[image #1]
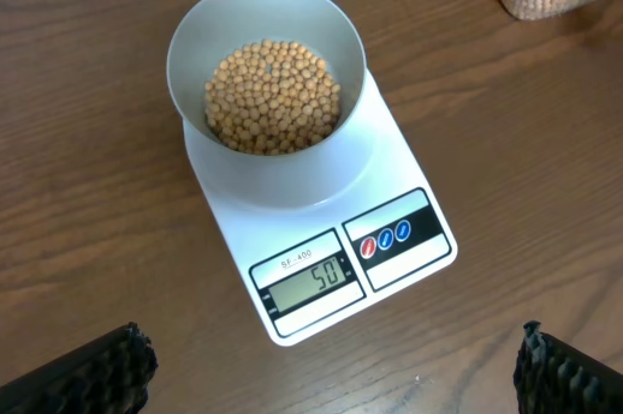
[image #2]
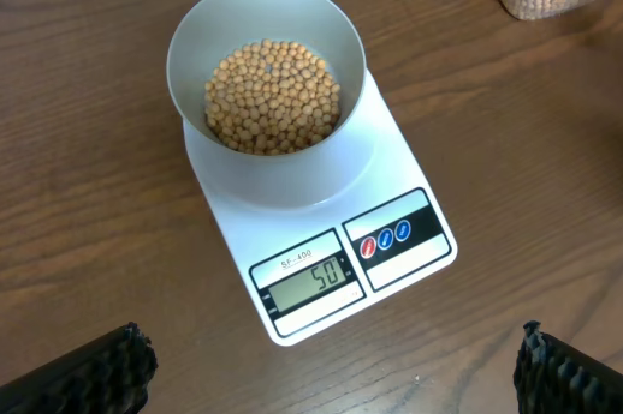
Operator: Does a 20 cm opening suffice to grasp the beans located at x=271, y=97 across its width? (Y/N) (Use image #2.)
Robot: Y
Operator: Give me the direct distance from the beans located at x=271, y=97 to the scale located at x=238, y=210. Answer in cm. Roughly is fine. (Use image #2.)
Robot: ~8 cm
